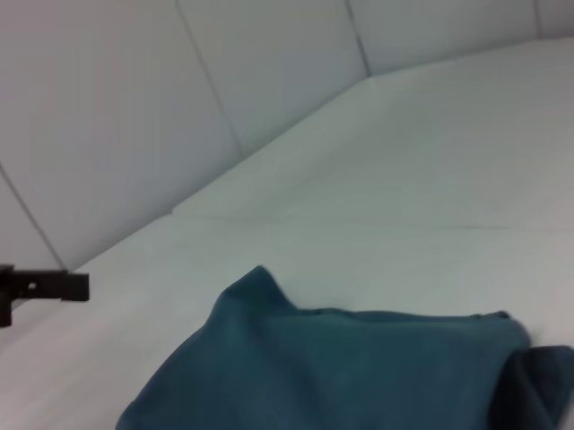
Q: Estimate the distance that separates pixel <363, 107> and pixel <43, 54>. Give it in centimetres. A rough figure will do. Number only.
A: 54
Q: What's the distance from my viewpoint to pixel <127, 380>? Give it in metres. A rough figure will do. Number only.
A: 0.48
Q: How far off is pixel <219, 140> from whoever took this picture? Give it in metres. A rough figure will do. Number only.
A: 1.02
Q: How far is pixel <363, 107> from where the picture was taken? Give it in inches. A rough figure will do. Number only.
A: 40
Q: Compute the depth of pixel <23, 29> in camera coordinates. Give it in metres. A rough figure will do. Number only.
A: 0.79
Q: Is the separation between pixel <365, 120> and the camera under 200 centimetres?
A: Yes.
